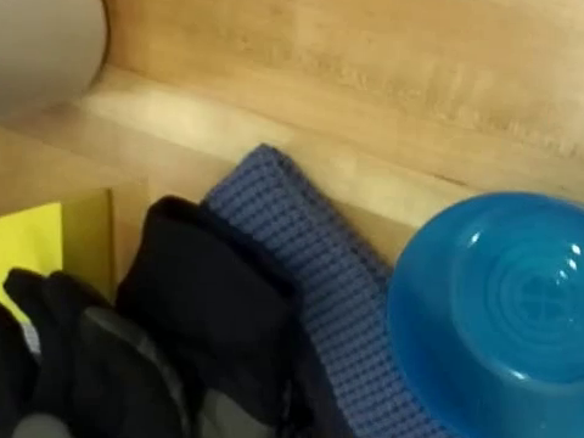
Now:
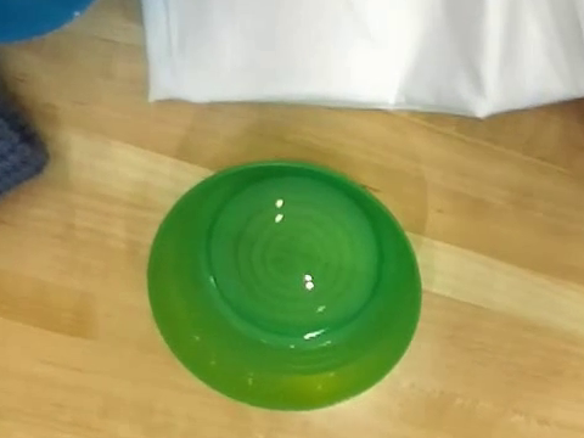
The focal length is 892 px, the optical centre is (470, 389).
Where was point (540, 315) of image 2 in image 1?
out of view
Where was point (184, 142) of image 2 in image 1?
out of view
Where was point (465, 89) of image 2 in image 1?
out of view
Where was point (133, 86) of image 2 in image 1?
out of view
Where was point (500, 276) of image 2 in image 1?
out of view
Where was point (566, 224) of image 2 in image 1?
out of view
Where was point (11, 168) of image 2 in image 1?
out of view
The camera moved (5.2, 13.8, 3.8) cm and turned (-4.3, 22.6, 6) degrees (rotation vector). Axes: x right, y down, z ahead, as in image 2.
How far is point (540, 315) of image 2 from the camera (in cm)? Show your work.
In image 1: out of view, so can't triangulate
Depth by eye: about 46.0 cm
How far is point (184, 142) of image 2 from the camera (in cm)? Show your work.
In image 1: out of view, so can't triangulate
Depth by eye: about 40.6 cm
